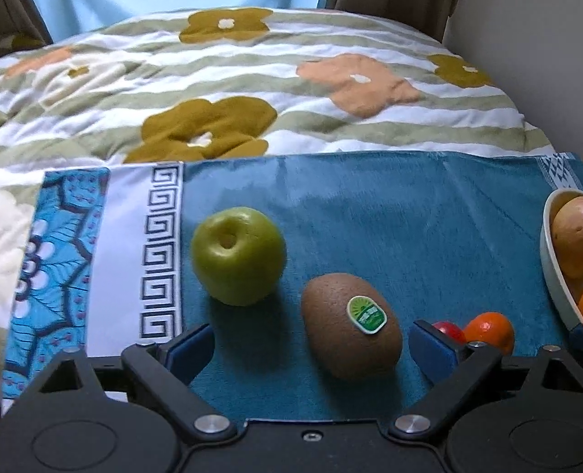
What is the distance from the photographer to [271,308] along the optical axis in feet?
0.663

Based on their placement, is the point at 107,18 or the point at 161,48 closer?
the point at 161,48

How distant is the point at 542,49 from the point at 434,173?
98.1 cm

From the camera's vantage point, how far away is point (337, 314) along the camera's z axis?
0.487 ft

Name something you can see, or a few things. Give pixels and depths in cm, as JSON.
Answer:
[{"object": "teal cloth", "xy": [410, 216], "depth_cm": 25.5}, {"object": "kiwi", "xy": [341, 334], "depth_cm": 14.4}]

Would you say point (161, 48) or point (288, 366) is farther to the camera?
point (161, 48)

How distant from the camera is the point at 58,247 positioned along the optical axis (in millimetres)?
208

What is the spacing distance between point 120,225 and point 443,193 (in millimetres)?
264

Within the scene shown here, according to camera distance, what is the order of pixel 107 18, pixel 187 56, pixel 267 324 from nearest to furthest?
pixel 267 324 < pixel 187 56 < pixel 107 18

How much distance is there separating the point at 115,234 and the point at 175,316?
8.0cm

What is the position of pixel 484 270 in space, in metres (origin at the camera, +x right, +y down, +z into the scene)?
(0.149, 0.025, 0.231)

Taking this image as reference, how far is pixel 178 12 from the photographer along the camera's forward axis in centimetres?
91.5

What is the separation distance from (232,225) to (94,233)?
4.79 inches

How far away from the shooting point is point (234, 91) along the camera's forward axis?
655 millimetres

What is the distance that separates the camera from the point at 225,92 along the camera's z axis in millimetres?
652

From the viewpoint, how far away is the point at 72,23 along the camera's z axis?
100.6cm

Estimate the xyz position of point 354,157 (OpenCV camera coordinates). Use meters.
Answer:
(0.055, -0.070, 0.289)

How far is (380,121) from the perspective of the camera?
0.672 meters
